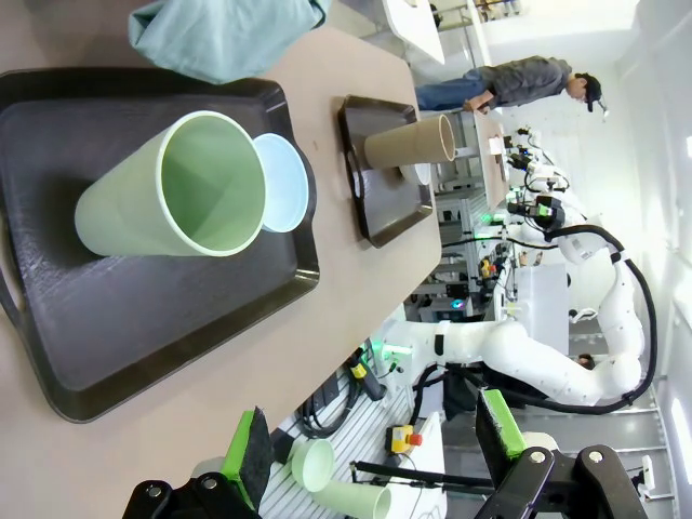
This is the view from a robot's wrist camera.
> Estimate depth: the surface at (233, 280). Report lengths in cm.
44 cm
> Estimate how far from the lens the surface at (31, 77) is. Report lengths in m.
0.21 m
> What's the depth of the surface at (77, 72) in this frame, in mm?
247 mm
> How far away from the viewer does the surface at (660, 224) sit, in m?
3.44 m
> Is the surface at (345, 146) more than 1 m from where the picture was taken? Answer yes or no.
no
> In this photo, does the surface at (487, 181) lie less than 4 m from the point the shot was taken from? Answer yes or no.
yes
